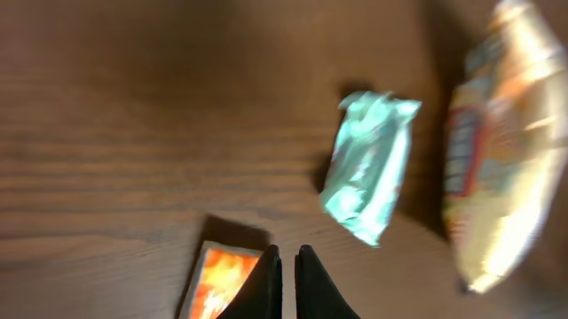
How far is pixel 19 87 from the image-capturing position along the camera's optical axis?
179 mm

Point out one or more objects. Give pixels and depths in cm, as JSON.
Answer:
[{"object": "table", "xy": [133, 133], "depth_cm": 19.8}, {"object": "orange packet", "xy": [217, 279], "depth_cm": 18.2}, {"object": "teal packet", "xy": [368, 164], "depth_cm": 21.5}]

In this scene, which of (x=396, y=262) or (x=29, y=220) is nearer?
(x=29, y=220)

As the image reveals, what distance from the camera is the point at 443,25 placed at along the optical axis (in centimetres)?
28.6

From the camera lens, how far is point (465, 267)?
0.648 ft

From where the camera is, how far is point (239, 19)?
0.730 ft

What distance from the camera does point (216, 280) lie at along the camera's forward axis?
7.15 inches

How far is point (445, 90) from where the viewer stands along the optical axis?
0.285 meters

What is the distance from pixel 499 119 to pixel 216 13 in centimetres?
22.6

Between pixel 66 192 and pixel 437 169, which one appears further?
pixel 437 169

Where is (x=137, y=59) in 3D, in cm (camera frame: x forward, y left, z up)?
(20.0, 10.4, 7.0)

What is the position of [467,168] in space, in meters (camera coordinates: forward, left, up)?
(0.239, -0.151, -0.007)

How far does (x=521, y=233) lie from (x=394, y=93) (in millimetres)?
146

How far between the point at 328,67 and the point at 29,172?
226mm

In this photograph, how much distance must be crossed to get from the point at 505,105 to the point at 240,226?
0.214 m

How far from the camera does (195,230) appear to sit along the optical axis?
0.686ft

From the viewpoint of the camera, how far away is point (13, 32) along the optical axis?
0.586 ft

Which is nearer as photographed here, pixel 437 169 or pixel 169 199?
pixel 169 199
